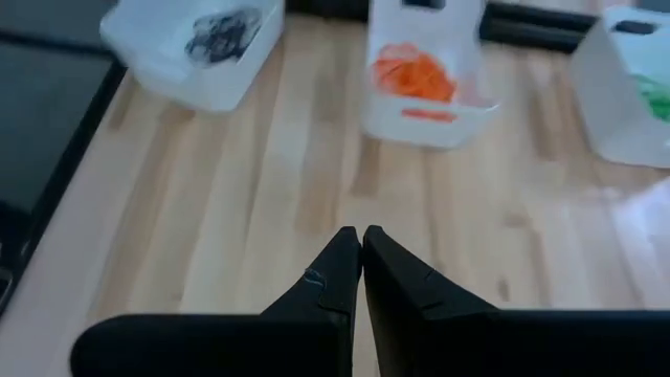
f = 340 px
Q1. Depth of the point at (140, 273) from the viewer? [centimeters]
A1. Roughly 30.7 cm.

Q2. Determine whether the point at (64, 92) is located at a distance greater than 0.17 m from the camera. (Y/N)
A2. Y.

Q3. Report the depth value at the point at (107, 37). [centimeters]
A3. Roughly 33.4 cm.

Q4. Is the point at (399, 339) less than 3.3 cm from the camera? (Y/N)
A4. N.

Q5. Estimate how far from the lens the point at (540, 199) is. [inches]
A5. Roughly 15.3 in.

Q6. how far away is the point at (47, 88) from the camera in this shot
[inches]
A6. Roughly 15.3 in.

